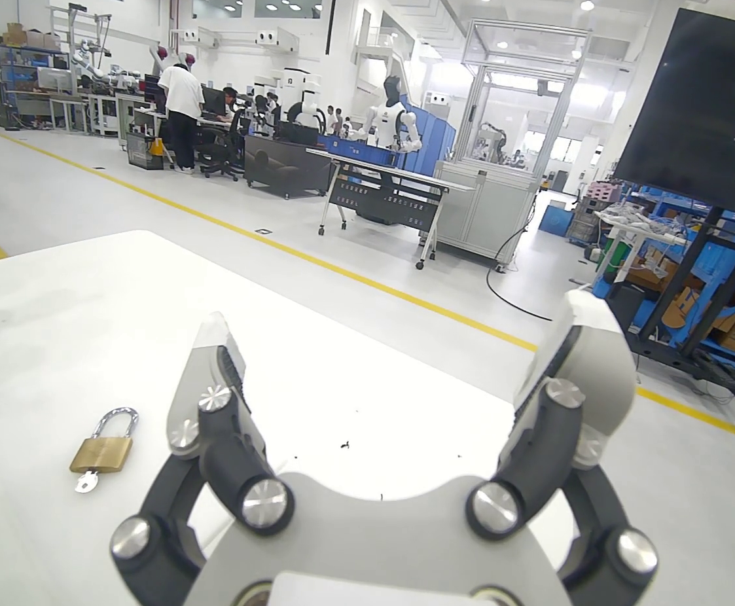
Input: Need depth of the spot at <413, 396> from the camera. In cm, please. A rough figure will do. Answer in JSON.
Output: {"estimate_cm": 45}
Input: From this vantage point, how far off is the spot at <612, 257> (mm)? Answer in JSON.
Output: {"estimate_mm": 2822}
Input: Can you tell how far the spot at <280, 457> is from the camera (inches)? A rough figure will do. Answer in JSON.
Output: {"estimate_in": 13}
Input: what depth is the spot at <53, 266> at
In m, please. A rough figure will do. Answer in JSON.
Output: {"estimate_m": 0.56}
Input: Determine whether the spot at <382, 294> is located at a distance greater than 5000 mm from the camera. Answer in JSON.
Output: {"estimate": false}
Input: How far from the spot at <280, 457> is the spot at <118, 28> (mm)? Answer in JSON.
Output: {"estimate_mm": 8677}
